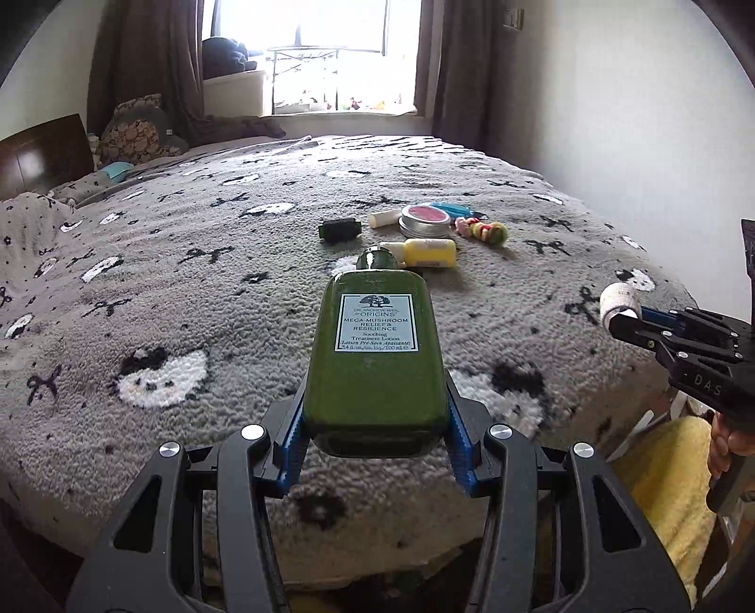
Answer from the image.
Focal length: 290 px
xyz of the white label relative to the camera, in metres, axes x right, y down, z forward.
(-0.002, 0.007, 0.110)
